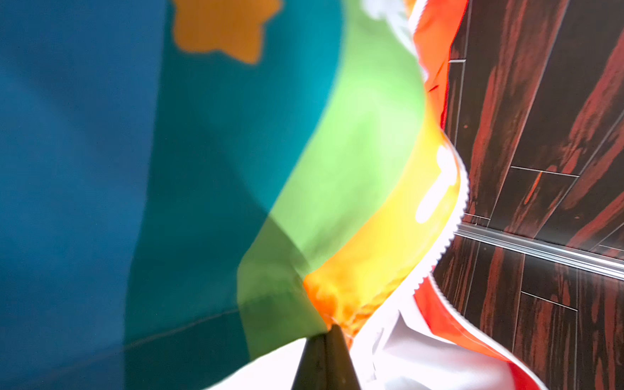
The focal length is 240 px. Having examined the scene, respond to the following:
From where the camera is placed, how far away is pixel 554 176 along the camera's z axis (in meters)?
0.473

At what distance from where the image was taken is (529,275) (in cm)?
62.5

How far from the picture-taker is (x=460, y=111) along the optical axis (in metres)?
0.481

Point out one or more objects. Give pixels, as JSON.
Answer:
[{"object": "white zipper teeth", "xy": [447, 240]}, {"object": "rainbow fabric", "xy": [358, 171]}]

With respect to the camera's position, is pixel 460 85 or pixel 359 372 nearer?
pixel 359 372

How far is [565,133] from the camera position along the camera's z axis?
40.5cm

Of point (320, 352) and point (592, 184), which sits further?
point (592, 184)

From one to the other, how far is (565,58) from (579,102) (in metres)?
0.077

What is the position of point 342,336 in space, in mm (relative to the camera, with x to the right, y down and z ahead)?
(10, 43, 76)

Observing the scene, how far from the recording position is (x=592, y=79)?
0.336m

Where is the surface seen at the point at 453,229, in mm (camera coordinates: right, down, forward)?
(64, 15, 105)

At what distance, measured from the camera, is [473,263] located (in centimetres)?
69.4

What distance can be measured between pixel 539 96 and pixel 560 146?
115 mm

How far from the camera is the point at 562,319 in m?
0.550

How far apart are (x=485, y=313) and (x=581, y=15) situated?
2.023ft

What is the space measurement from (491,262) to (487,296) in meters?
0.097

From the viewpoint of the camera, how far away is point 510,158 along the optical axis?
497mm
